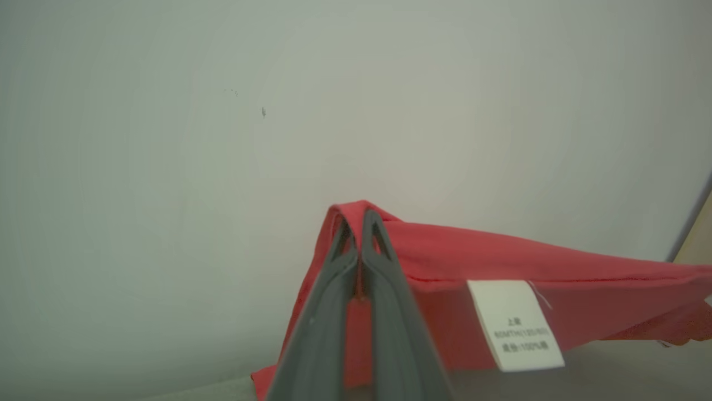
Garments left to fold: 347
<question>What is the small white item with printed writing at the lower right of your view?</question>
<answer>It is a white label with dark printed text.</answer>
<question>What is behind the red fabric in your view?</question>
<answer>A pale wall</answer>
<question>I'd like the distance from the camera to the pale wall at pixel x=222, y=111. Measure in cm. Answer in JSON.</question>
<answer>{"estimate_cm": 29.5}</answer>
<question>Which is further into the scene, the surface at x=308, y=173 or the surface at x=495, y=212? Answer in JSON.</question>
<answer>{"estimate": "surface at x=495, y=212"}</answer>
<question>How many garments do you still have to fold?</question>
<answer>347 garments</answer>
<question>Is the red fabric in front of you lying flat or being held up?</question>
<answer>It is being held up, with part of it pinched in your gripper.</answer>
